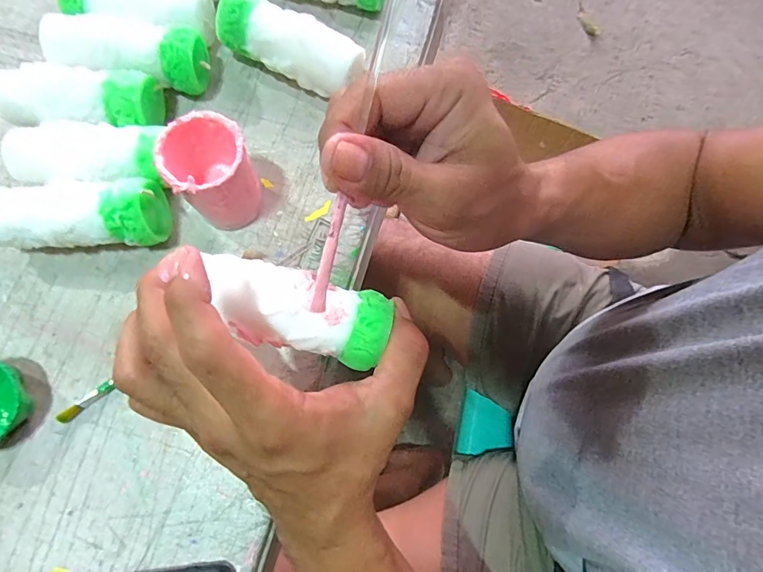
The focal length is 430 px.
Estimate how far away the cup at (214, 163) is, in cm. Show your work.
Edge pixels: (216, 113), (217, 228)
Physical size ≈ 7.4 cm
Size in the image = √((217 - 216)² + (228 - 113)²) = 115 px
Distance from the camera = focal length · physical size / size in the image = 430 · 7.4 / 115 = 27.7 cm
